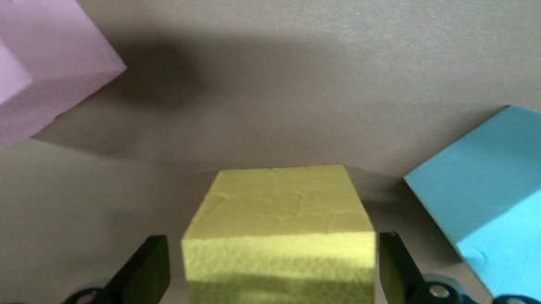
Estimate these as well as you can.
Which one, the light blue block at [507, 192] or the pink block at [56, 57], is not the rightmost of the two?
the pink block
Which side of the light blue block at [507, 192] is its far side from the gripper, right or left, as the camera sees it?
right
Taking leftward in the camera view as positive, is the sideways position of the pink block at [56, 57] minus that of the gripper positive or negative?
positive
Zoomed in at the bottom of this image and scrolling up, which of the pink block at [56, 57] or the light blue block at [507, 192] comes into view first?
the light blue block
